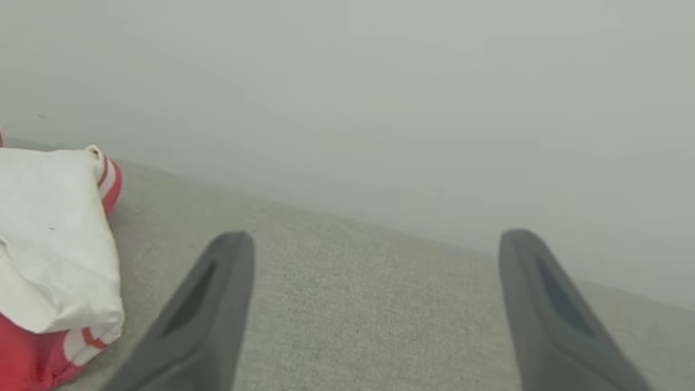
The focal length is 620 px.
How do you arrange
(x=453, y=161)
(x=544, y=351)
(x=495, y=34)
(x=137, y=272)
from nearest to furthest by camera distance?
(x=544, y=351)
(x=137, y=272)
(x=495, y=34)
(x=453, y=161)

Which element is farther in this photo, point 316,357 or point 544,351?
point 316,357

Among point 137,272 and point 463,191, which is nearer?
point 137,272

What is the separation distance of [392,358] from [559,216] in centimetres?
38.9

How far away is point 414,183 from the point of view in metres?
0.679

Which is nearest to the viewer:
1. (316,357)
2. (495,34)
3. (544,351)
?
(544,351)

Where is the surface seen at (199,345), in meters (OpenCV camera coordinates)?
(-0.019, 0.019, 0.080)

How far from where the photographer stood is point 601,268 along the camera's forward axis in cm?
68.5

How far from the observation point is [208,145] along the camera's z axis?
702mm

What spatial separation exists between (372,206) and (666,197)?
31.7 cm

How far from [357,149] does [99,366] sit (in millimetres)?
415

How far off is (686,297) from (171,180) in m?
0.572

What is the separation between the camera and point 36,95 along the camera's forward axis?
71.4 cm

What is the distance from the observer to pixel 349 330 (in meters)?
0.360

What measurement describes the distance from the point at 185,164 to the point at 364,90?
0.733 feet

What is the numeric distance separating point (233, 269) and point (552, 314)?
0.046m

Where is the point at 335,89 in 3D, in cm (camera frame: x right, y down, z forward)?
(-1.3, -10.9, 64.8)

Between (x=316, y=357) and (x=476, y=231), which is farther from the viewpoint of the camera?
(x=476, y=231)

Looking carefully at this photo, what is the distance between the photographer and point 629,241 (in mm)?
666

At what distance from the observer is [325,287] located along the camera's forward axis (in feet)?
1.297

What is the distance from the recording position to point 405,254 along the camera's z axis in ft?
1.508

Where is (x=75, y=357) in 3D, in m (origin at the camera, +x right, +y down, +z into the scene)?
(-0.122, 0.073, 0.288)

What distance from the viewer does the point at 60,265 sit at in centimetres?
29.3
